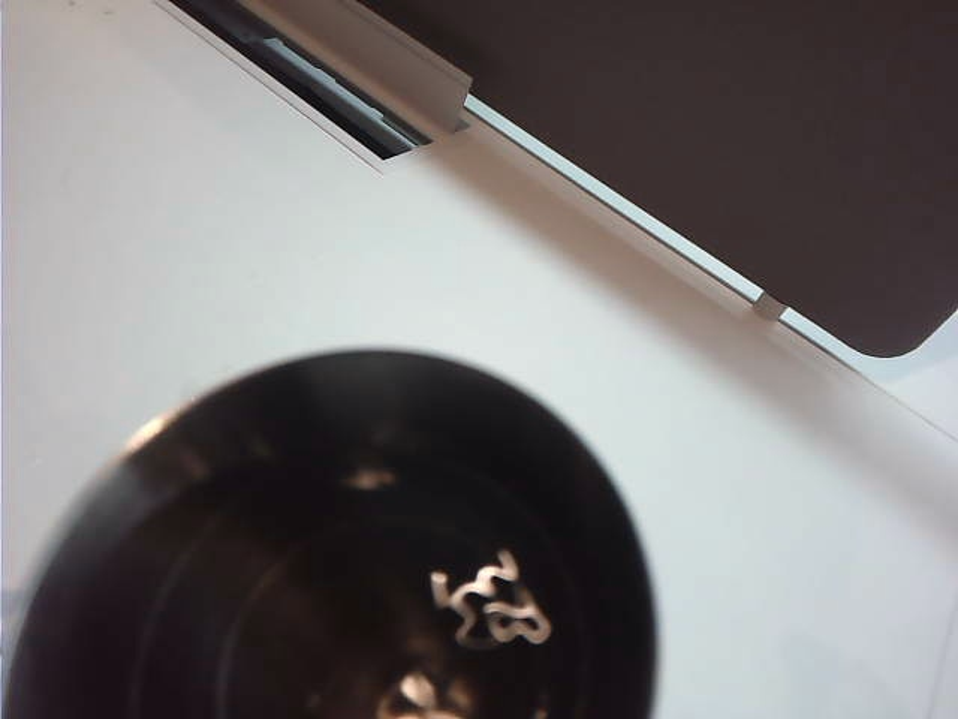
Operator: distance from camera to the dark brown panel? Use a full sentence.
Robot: Looking through the camera, the dark brown panel is about 47.6 centimetres away.
